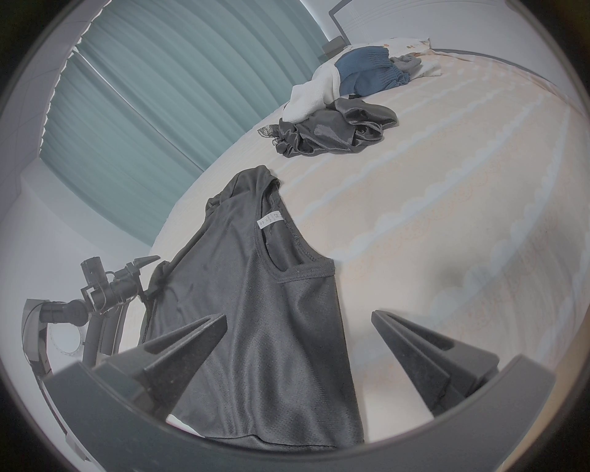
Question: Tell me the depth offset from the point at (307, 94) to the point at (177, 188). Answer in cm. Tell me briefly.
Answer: Looks like 126.5 cm.

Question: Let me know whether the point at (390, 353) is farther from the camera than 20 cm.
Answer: No.

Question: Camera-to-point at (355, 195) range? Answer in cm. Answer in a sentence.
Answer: It's 15.9 cm away.

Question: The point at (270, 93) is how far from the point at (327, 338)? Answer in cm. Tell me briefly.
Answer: Looks like 165.9 cm.

